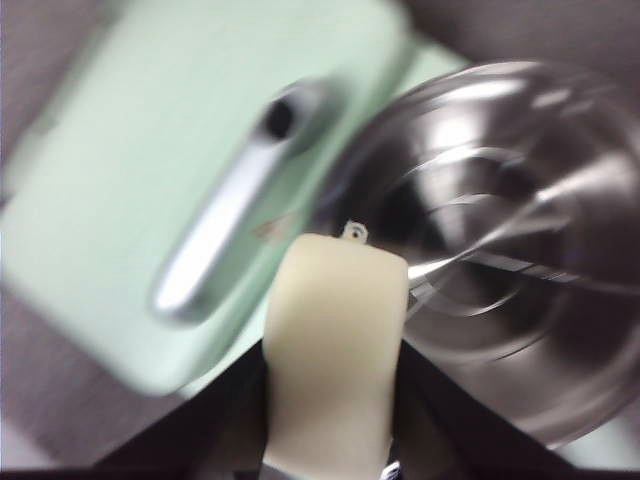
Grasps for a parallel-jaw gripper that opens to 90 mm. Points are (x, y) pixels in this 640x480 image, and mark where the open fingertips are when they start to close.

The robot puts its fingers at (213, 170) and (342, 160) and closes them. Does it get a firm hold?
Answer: No

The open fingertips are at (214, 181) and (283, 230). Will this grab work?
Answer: Yes

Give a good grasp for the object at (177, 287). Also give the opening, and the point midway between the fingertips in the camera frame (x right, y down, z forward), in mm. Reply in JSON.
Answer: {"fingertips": [[216, 175], [280, 236]], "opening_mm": 49, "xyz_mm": [-42, -18, 239]}

